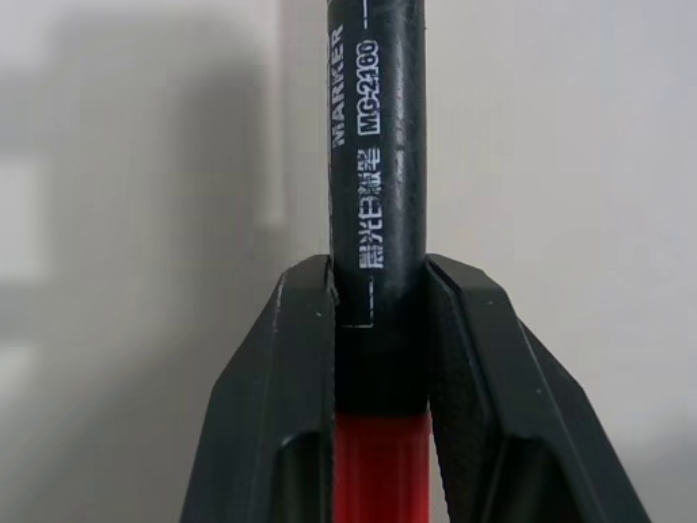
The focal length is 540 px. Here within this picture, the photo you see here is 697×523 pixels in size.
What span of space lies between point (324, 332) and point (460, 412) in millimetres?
20

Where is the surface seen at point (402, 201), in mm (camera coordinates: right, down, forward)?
(8, -10, 85)

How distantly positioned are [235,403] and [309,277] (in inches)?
0.99

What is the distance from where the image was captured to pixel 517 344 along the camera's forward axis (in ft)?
0.223

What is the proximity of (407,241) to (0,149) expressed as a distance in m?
0.097

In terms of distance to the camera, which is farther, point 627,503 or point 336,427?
point 336,427

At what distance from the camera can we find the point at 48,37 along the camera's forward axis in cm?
12.2

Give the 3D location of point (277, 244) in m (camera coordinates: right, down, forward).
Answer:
(-0.017, -0.004, 0.127)

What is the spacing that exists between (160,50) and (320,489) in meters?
0.108

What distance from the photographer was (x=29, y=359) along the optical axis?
0.385ft

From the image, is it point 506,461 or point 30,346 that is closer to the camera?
point 506,461

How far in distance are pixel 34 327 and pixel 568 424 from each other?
0.362 ft

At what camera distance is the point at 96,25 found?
0.404 feet

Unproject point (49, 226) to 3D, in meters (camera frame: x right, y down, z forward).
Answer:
(-0.068, -0.008, 0.119)

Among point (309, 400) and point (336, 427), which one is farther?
point (336, 427)

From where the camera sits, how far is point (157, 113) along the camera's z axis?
0.407ft

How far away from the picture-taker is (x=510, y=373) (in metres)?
0.065

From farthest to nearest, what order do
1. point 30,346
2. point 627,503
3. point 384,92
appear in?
point 30,346, point 384,92, point 627,503

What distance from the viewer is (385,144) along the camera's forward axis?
8.4 cm

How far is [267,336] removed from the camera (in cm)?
6.9

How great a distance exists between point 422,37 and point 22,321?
0.104 meters

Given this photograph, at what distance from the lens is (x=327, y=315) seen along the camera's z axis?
0.235 ft

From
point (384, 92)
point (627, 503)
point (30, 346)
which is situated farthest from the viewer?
point (30, 346)
